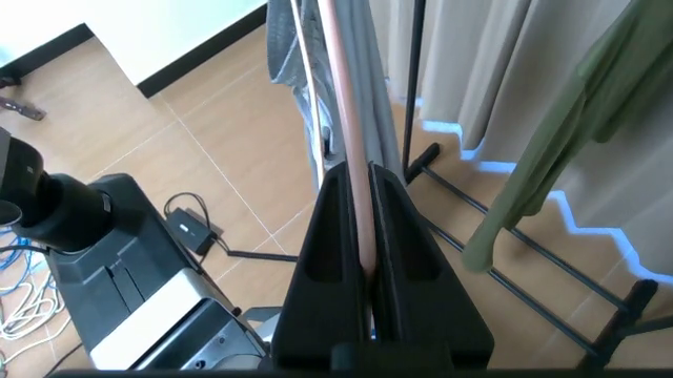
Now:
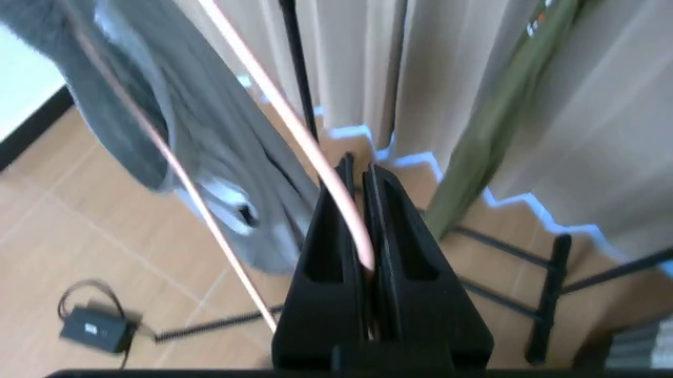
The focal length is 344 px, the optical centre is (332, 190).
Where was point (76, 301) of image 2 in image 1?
[178, 205]
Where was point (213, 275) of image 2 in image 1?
[287, 217]
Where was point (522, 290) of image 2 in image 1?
[581, 318]
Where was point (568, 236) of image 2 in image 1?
[654, 283]
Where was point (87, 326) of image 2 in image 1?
[182, 225]
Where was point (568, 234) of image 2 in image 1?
[655, 281]
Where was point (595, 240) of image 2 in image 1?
out of view
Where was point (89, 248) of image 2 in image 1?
[198, 168]
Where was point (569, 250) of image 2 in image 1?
[652, 297]
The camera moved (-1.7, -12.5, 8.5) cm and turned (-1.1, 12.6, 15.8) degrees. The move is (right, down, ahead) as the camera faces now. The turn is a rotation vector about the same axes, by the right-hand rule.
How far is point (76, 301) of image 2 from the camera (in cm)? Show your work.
In image 1: (178, 205)
Lens distortion: small
Without the rotation = (178, 205) rotated by (1.1, -12.6, -15.8) degrees = (88, 258)
Disparity in y = 258 - 301 = -43 px
Pixels from centre = 258 - 190 = 68 px
Depth = (focal length * move down - pixels from centre * move ahead) / disparity = (344 * (-12.5) - 68 * 8.5) / (-43) = (-4300 - 578) / (-43) = -4878 / (-43) = 113.4 cm
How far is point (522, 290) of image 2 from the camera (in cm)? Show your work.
In image 1: (581, 318)
Lens distortion: small
Without the rotation = (581, 318) rotated by (1.1, -12.6, -15.8) degrees = (500, 242)
Disparity in y = 242 - 290 = -48 px
Pixels from centre = 242 - 190 = 52 px
Depth = (focal length * move down - pixels from centre * move ahead) / disparity = (344 * (-12.5) - 52 * 8.5) / (-48) = (-4300 - 442) / (-48) = -4742 / (-48) = 98.8 cm
